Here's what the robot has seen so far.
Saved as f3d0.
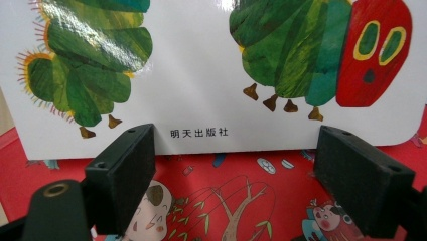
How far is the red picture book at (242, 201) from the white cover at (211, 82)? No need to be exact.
That's roughly 54 millimeters.
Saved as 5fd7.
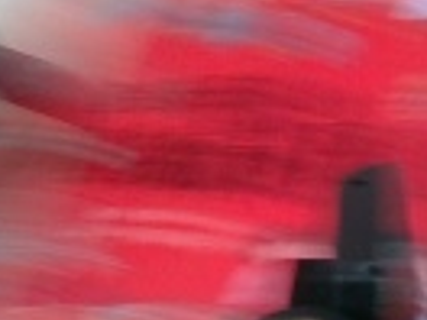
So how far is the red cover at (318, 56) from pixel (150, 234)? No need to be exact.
Looks like 55 millimeters.
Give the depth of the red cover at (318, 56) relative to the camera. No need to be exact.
I'd estimate 160 millimeters.
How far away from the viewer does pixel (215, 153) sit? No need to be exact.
That's 164 millimeters.
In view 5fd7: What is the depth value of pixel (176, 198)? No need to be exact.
Close to 164 millimeters.
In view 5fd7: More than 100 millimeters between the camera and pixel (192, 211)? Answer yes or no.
Yes
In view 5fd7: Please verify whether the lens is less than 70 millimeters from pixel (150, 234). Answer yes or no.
No
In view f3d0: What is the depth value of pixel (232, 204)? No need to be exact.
Its depth is about 96 millimeters.
